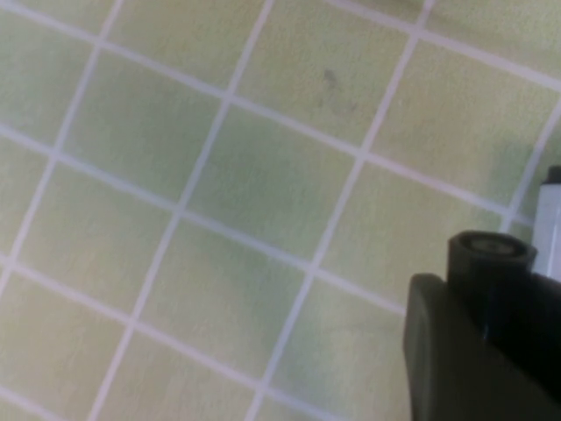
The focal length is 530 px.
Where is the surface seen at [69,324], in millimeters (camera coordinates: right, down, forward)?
(-71, 37, 185)

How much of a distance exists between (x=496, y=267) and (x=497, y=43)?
0.101 m

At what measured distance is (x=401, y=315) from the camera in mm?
169

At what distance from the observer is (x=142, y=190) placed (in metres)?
0.184

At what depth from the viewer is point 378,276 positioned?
171 mm

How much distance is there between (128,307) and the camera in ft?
0.598

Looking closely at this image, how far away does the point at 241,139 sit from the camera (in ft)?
0.589

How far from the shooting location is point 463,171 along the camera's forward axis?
169 millimetres

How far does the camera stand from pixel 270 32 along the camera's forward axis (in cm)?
18.0

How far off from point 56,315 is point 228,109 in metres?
0.093

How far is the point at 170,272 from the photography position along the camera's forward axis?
0.181m

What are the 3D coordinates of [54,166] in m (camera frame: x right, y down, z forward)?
(-0.077, -0.018, 0.189)

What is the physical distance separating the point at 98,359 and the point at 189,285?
4.1cm

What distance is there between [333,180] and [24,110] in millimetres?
114

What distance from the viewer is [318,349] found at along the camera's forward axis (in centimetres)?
17.2

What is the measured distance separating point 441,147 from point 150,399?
0.127 meters

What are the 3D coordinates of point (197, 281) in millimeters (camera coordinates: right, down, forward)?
(-26, 22, 179)

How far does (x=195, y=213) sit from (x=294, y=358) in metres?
0.058
